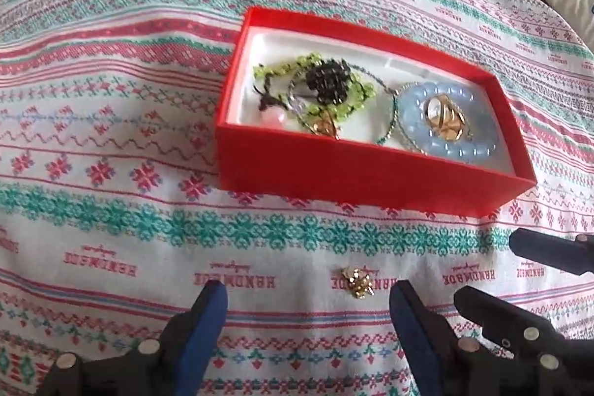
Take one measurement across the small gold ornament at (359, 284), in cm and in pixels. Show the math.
Physical span ≈ 1.7 cm
Opposite edges: (352, 267), (365, 297)
Span in the image = √((365 − 352)² + (297 − 267)²) = 33 px
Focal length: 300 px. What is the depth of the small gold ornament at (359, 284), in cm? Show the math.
Depth = focal length × physical span ÷ span in the image = 300 × 1.7 ÷ 33 = 15.5 cm
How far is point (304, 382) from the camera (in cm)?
12.8
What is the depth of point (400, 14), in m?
0.246
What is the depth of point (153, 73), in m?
0.165
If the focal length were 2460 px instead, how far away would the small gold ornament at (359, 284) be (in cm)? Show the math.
Depth = focal length × physical span ÷ span in the image = 2460 × 1.7 ÷ 33 = 126.7 cm
